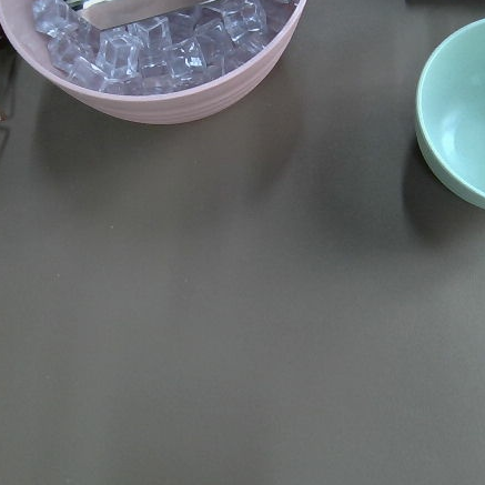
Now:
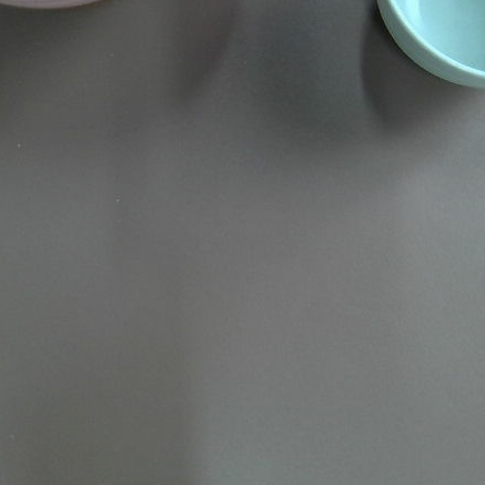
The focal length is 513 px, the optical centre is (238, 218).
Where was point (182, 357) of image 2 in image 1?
[225, 427]
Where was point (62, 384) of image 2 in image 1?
[117, 438]
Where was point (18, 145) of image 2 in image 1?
[111, 227]
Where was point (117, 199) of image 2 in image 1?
[184, 279]
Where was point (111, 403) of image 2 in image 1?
[157, 461]
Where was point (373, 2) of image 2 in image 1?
[414, 137]
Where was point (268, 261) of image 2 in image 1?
[309, 347]
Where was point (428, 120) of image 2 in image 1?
[460, 238]
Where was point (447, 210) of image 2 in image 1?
[475, 319]
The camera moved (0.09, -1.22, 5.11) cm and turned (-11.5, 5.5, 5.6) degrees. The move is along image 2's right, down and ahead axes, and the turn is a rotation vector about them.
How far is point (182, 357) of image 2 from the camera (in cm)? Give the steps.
Match in image 1: (225, 427)
Lens distortion: small
Without the rotation = (225, 427) rotated by (11.5, -5.5, -5.6) degrees = (192, 318)
Shift in y = 318 - 357 = -39 px
Pixels from centre = 318 - 218 = 100 px
Depth = (focal length * move down - pixels from centre * move ahead) / shift = (513 * (-1.22) - 100 * 5.11) / (-39) = (-625.86 - 511) / (-39) = -1136.86 / (-39) = 29.2 cm
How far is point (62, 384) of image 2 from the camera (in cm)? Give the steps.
Match in image 1: (117, 438)
Lens distortion: small
Without the rotation = (117, 438) rotated by (11.5, -5.5, -5.6) degrees = (90, 341)
Shift in y = 341 - 384 = -43 px
Pixels from centre = 341 - 218 = 123 px
Depth = (focal length * move down - pixels from centre * move ahead) / shift = (513 * (-1.22) - 123 * 5.11) / (-43) = (-625.86 - 628.53) / (-43) = -1254.39 / (-43) = 29.2 cm
